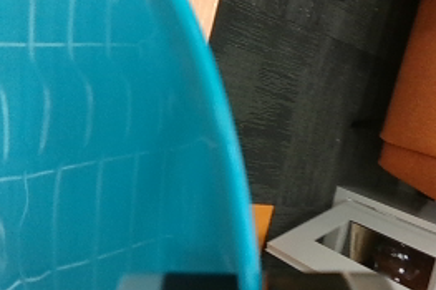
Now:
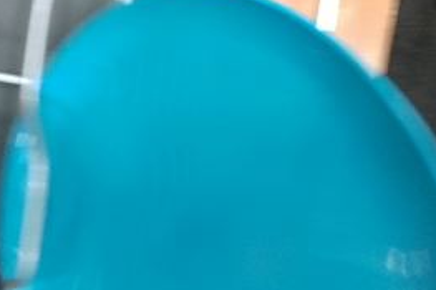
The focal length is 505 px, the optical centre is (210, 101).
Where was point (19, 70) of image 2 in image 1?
out of view
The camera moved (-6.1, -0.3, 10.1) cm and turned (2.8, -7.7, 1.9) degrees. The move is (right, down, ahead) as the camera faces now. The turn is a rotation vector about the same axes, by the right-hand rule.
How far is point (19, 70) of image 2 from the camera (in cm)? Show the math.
Same point in image 1: out of view, so can't triangulate
Depth ≈ 21.6 cm
